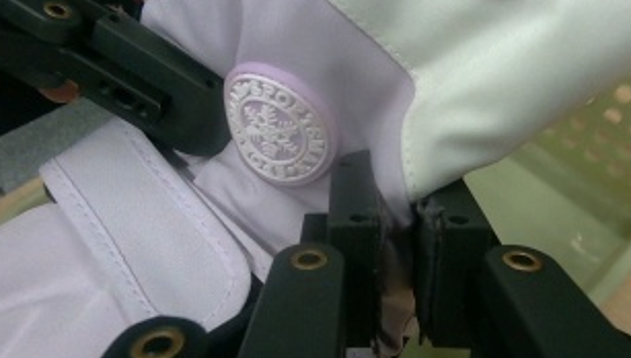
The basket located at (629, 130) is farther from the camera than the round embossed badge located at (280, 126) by 5 inches.
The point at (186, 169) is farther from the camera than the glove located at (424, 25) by 2 inches.
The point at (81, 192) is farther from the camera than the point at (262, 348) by 3 inches.
